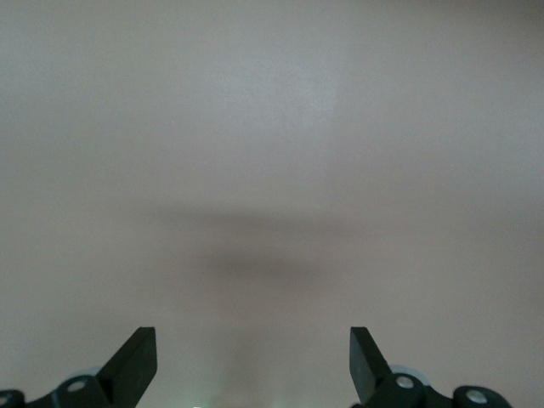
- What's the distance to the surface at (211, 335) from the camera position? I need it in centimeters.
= 63.3
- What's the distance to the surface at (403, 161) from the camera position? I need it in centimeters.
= 57.5
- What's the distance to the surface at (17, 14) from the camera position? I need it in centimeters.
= 52.0
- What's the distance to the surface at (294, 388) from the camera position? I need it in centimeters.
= 65.9
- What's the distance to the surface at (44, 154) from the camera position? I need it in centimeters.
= 56.3
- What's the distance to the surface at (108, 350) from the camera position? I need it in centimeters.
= 63.6
